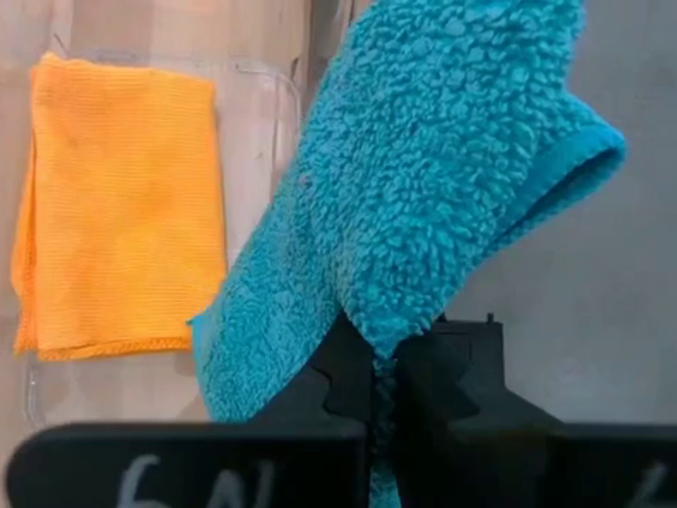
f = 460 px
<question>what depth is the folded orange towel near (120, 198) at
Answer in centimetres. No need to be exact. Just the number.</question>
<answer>24</answer>
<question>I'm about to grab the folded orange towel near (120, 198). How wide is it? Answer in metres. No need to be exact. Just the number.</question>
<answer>0.10</answer>
